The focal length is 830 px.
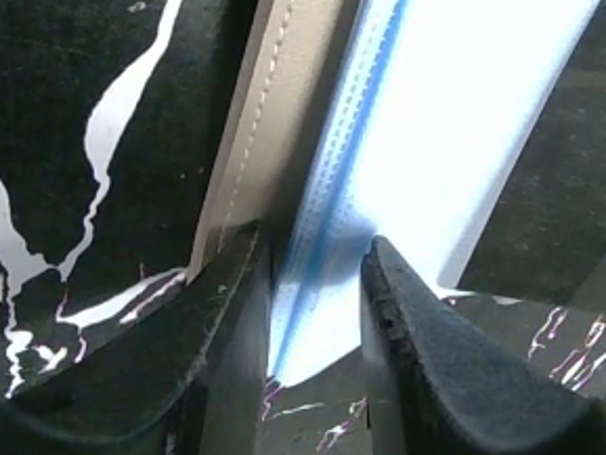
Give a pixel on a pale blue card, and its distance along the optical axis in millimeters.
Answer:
(474, 93), 142 millimeters

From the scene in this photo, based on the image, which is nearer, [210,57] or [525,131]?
[210,57]

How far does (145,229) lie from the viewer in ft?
0.45

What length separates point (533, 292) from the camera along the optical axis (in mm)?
195

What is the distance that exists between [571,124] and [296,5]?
0.08 meters

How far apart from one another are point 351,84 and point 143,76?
0.03 m

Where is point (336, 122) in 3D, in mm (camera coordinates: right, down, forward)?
(5, -17, 128)

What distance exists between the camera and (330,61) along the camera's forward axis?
123mm

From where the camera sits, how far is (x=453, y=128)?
146 mm

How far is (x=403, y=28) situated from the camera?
11.9 cm

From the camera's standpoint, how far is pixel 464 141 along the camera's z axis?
0.15 metres

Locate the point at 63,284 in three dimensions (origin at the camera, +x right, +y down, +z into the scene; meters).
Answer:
(-0.039, 0.009, 0.136)

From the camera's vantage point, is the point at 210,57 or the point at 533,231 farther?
the point at 533,231

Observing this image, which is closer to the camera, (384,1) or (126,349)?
(126,349)

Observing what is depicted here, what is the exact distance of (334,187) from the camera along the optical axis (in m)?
0.14

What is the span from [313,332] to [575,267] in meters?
0.07

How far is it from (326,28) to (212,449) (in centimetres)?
6.3

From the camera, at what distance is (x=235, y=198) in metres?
0.14
